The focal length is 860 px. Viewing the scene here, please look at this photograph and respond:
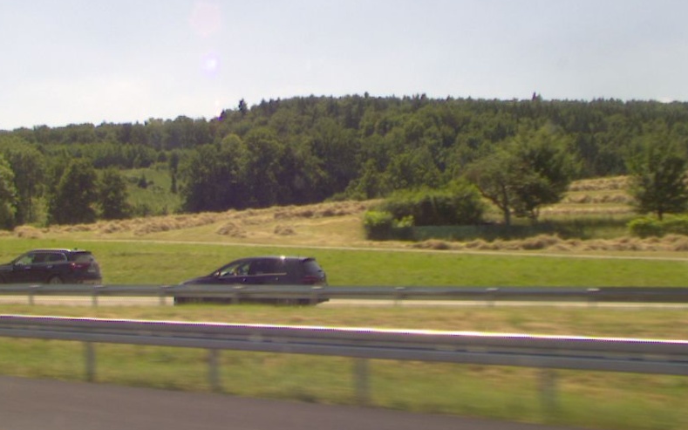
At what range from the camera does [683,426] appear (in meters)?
8.37

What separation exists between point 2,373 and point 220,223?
57.9 meters

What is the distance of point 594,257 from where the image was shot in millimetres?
44324

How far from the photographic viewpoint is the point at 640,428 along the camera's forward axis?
8.14 m

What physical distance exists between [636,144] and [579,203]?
1080cm

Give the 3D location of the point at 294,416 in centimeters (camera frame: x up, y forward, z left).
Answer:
(-191, 839, 49)

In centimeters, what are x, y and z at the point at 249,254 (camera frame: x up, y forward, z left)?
(-202, 4541, 509)

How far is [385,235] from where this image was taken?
55.9 m

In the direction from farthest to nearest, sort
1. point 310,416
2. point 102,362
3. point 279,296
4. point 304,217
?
1. point 304,217
2. point 279,296
3. point 102,362
4. point 310,416

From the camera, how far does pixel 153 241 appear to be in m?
51.8

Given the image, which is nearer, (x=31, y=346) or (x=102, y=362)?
(x=102, y=362)

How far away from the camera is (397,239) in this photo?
5600cm

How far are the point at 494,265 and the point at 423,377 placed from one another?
30.0m

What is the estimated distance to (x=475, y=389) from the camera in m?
10.6

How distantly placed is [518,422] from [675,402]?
2381 millimetres

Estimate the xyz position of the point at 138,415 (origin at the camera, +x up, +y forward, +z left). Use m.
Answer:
(-1.92, 8.24, 2.04)

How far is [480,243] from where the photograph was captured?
51810mm

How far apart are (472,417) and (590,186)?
77459 millimetres

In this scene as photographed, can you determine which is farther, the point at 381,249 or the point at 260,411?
the point at 381,249

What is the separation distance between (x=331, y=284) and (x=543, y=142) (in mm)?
41202

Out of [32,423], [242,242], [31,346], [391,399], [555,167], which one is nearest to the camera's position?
[32,423]

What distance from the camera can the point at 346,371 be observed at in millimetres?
11736
